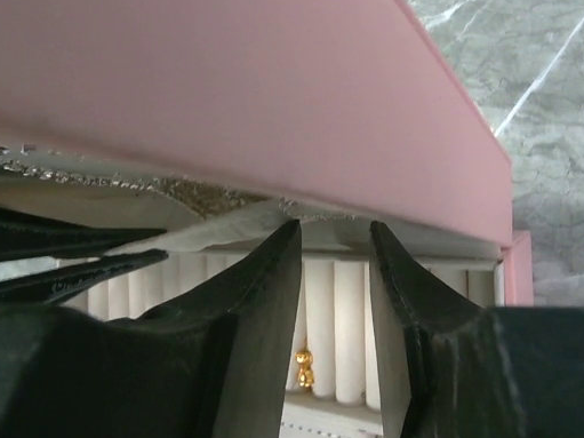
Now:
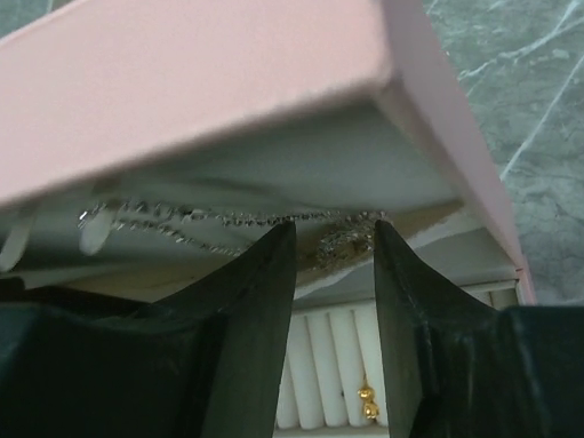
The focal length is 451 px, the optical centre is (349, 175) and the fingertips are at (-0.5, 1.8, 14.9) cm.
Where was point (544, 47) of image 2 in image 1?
out of view
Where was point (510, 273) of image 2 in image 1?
[492, 252]
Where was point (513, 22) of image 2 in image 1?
out of view
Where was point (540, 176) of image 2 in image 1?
[551, 123]
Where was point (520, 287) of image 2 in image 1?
[501, 270]
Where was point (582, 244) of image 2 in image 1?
out of view
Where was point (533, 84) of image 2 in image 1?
[550, 8]
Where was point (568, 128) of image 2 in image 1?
out of view
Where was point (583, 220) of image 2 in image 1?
out of view
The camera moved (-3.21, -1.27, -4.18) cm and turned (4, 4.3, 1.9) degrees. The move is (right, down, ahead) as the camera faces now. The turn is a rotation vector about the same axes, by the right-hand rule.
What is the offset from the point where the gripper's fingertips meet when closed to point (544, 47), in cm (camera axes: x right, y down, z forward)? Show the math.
Same point in image 1: out of view, so can't triangulate
Estimated depth ≈ 26.5 cm
Right of the camera ≈ 11.6 cm
Down from the camera ≈ -7.6 cm
From the fingertips = (right, down, depth) − fingertips = (11.6, -7.6, 26.5) − (-0.5, 1.8, 14.9) = (12.1, -9.4, 11.6) cm
Between the fingers? no
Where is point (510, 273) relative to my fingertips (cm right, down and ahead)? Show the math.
Same point in image 1: (492, 252)
Lens distortion: small
Without the rotation = (492, 252) rotated by (-4, -4.3, -1.9) degrees = (460, 279)
Disparity in x = 460 − 510 = -50 px
Pixels from centre = 460 − 349 = 111 px
Depth = (focal length × move right − pixels from centre × move ahead) / disparity = (451 × (-3.21) − 111 × (-4.18)) / (-50) = (-1447.71 − (-463.98)) / (-50) = -983.73 / (-50) = 19.7 cm
Right of the camera = (x − centre x) × depth / focal length = (510 − 349) × 19.7 / 451 = 7.0 cm
Down from the camera = (y − centre y) × depth / focal length = (273 − 175) × 19.7 / 451 = 4.3 cm
From the fingertips = (right, down, depth) − fingertips = (7.0, 4.3, 19.7) − (-0.5, 1.8, 14.9) = (7.5, 2.5, 4.8) cm
Between the fingers? no
